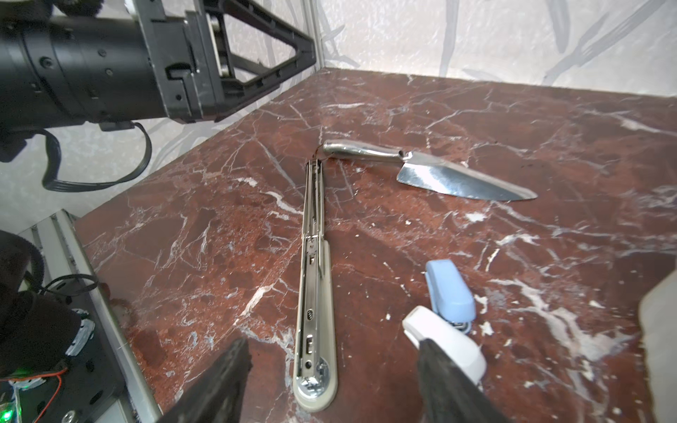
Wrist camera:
- For an observer opposite the camera and looking at it, does the small blue stapler at <450, 293> appear to the left of the long stapler at <316, 279>? Format: JSON
- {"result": "yes"}
- From the camera's viewpoint, should the small blue stapler at <450, 293> be moved left or right to close the sideways gap to the long stapler at <316, 279>? Format: JSON
- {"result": "left"}
